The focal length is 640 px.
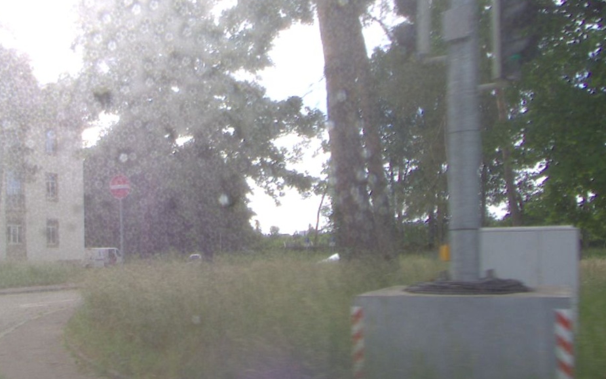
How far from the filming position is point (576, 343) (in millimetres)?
4397

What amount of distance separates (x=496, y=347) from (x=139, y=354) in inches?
174

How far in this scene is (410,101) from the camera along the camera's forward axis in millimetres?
9393

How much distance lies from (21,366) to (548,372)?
6549mm

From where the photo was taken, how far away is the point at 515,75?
5267 mm

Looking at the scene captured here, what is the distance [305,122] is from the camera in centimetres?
2143

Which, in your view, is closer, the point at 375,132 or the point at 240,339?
the point at 240,339

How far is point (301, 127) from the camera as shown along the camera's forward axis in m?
22.6

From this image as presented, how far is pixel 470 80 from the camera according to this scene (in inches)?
212

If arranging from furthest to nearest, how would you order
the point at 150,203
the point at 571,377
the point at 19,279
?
the point at 150,203 > the point at 19,279 > the point at 571,377

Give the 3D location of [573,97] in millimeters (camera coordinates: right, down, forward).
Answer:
(5762, -1872, 15776)

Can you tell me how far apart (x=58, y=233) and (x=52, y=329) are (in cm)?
4015

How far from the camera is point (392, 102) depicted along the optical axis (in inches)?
365

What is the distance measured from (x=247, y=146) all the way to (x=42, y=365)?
11.4 metres

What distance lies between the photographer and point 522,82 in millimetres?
5348

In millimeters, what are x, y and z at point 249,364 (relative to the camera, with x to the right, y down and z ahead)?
(-505, 1622, 6115)

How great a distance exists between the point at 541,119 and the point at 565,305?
12.3m

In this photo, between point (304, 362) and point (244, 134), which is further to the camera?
point (244, 134)

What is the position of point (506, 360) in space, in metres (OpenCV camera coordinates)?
(1.33, 1.10, 4.53)

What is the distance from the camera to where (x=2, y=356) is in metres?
8.88

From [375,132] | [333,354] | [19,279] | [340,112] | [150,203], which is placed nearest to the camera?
[333,354]

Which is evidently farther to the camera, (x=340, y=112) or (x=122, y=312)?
(x=340, y=112)

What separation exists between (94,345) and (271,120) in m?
11.2
